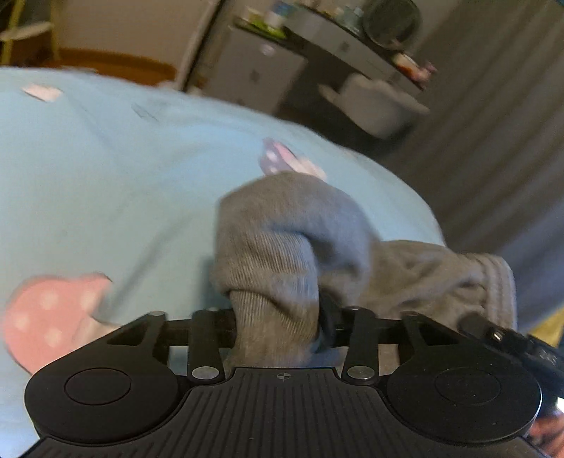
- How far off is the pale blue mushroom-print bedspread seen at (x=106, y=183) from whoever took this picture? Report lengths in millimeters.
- 225 millimetres
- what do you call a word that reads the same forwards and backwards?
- It's called a palindrome.
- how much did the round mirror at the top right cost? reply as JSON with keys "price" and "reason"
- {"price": null, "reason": "can't tell the price from a photo"}
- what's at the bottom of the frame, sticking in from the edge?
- black gripper jaws
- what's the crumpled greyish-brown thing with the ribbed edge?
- a piece of knitted clothing or fabric
